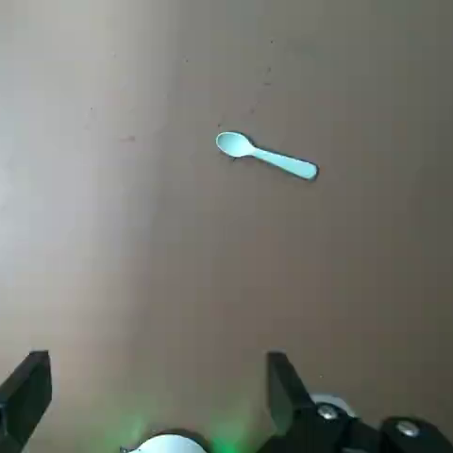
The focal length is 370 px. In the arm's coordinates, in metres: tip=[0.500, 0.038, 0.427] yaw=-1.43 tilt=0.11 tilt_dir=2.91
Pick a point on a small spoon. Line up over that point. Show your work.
Small spoon: at (233, 143)
Going straight down, the gripper lands at: (187, 205)
Gap right in the picture ~ 0.068 m
Gap up in the picture ~ 0.091 m
Picture right, in the arm's axes = (cos(yaw), sin(yaw)) = (cos(-1.43), sin(-1.43)) = (0.140, -0.990)
Picture up, in the arm's axes = (-sin(yaw), cos(yaw)) = (0.990, 0.140)
Move = gap right * picture right + gap up * picture up = 0.068 * (0.140, -0.990) + 0.091 * (0.990, 0.140) = (0.100, -0.055) m
New position = tip + move = (0.500, 0.038) + (0.100, -0.055) = (0.600, -0.017) m
Distance to move = sqrt(0.100**2 + (-0.055)**2) = 0.114 m
Already lined up (within 0.02 m)? 0.114 >= 0.02, so no
